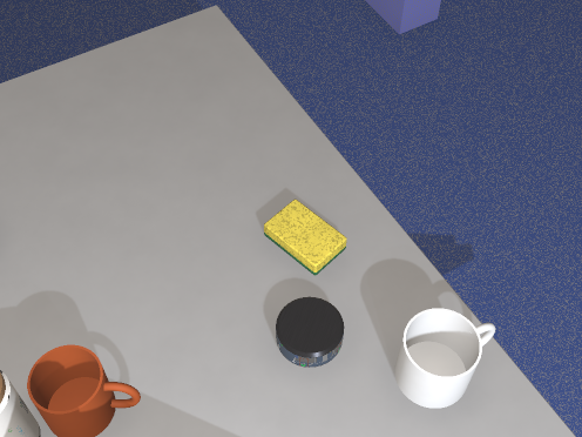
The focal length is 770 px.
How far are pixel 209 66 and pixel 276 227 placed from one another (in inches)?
14.31

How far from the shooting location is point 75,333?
3.235 ft

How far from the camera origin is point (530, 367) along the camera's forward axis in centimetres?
173.7

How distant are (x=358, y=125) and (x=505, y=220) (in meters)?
0.49

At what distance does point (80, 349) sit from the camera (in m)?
0.88

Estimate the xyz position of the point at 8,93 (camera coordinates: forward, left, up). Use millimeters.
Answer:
(1237, 450, 199)

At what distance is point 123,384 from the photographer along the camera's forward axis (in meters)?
0.87

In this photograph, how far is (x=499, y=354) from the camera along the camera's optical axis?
97.4 centimetres

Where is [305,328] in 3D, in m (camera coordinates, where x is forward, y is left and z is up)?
(0.953, -0.018, -0.135)

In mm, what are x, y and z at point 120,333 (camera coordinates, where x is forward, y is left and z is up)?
(986, 218, -146)

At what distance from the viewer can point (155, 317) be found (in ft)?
3.28

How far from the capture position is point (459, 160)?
209.7 centimetres

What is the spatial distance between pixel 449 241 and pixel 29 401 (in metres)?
1.25

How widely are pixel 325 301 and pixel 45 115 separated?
0.55m

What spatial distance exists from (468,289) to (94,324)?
109.9 cm

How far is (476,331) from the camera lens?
898 mm

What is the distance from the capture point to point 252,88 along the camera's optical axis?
1.25 metres

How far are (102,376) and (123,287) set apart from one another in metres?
0.19
